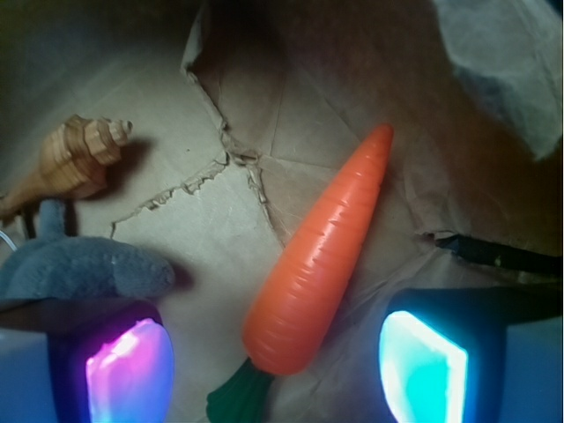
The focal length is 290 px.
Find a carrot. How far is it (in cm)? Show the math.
Location: (291, 315)
Edges: (277, 262), (342, 294)
Span in pixels = √((342 - 277)² + (294 - 262)²) = 72 px
Physical span ≈ 2.5 cm
Distance = focal length · physical span / span in pixels = 290 · 2.5 / 72 = 10.1 cm
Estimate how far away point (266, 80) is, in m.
0.138
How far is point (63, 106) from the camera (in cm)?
14.1
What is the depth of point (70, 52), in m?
0.134
